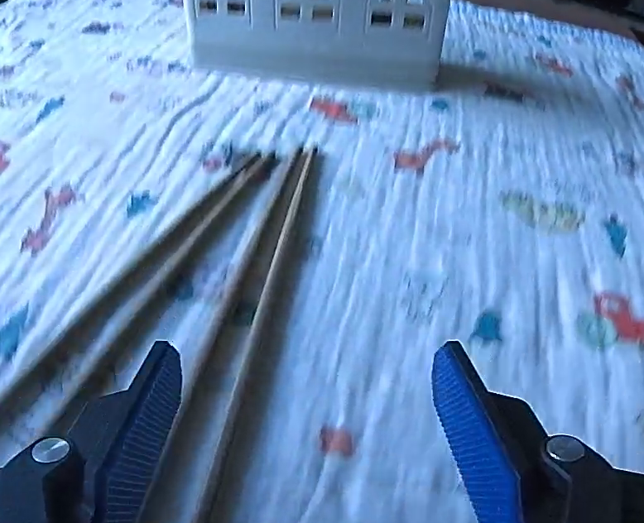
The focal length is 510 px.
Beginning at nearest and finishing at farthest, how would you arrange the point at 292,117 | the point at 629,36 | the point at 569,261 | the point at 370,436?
the point at 370,436
the point at 569,261
the point at 292,117
the point at 629,36

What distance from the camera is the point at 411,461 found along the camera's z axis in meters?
0.176

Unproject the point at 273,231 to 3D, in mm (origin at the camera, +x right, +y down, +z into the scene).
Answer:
(-24, -15, 248)

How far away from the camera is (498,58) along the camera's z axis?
1.310ft

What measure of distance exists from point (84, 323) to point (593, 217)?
27.3 centimetres

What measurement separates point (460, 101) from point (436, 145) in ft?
0.224

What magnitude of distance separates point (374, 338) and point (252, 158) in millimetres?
126

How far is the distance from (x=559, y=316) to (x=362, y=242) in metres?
0.102

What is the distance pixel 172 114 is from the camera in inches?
12.39

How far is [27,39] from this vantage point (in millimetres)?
416

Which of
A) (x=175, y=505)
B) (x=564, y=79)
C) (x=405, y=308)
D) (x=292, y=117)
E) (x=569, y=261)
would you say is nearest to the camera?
(x=175, y=505)

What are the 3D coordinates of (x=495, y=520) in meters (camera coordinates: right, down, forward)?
(0.028, 0.042, 0.071)

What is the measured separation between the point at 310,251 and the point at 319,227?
0.054 feet

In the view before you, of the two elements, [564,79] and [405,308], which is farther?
[564,79]

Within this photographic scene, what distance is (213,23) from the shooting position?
0.333 meters

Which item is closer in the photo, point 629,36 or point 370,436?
point 370,436

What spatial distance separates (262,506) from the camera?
16.2 centimetres

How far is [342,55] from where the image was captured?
334 millimetres

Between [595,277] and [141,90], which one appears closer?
[595,277]

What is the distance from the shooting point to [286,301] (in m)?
0.221

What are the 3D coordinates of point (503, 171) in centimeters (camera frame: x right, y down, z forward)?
(10.9, -5.2, 28.7)

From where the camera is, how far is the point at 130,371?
19.4 centimetres

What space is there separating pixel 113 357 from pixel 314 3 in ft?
0.828
